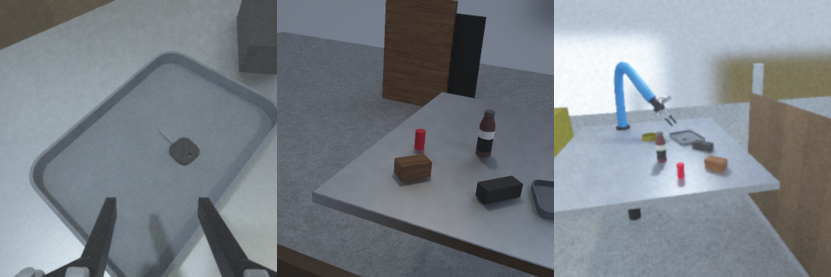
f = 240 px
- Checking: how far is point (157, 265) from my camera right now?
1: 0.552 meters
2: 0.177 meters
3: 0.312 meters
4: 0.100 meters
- 2
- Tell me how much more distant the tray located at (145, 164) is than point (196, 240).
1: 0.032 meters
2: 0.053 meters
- 1
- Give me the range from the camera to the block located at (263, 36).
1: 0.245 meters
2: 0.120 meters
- 1
